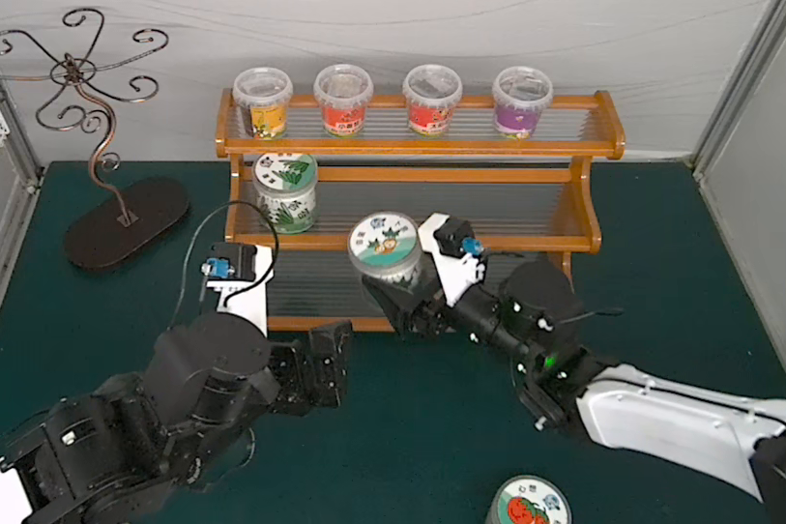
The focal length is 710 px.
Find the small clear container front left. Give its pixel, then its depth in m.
(432, 92), 0.839 m
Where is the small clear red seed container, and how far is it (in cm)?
(343, 92), 83.7 cm
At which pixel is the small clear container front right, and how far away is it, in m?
(521, 92), 0.842 m
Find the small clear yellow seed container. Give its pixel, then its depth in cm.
(263, 93), 82.8 cm
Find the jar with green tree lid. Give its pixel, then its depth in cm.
(286, 181), 89.5 cm
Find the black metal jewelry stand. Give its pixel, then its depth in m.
(145, 208), 1.156 m
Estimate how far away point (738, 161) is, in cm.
122.7
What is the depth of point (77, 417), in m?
0.468
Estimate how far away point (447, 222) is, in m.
0.706
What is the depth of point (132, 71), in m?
0.898
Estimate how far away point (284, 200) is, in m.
0.903
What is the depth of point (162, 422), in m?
0.458
